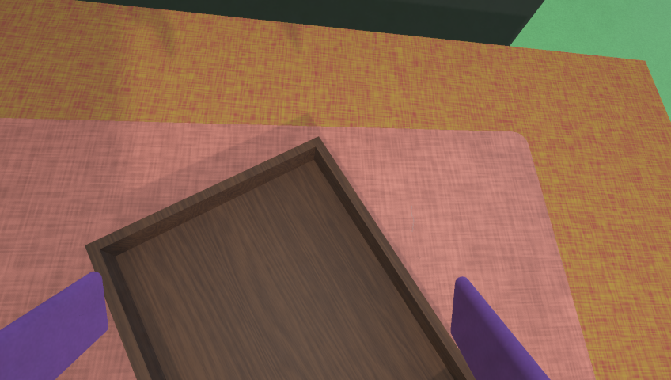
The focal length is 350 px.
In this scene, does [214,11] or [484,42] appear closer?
[214,11]

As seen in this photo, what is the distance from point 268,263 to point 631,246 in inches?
12.03

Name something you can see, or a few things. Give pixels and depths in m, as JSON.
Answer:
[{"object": "tray", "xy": [271, 284], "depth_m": 0.248}]

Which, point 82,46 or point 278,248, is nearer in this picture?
point 278,248

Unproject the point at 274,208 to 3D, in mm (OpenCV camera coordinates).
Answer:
(-47, 14, 269)

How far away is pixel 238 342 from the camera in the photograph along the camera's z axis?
0.23 m

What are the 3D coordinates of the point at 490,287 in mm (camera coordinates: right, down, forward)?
(119, 75, 270)

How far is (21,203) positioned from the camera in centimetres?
25.1

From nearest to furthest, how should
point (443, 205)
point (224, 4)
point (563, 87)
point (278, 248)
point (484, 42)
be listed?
point (278, 248) → point (443, 205) → point (563, 87) → point (224, 4) → point (484, 42)

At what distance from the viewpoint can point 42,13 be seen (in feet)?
1.03

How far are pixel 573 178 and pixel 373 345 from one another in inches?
9.31

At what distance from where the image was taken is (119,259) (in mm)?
242

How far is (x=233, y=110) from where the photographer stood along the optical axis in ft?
0.99

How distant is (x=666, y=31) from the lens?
1.53 m

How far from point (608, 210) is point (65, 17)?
0.52 m

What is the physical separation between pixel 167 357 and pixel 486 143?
0.30 metres

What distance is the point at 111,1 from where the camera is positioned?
587 mm

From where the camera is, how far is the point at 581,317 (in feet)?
0.89
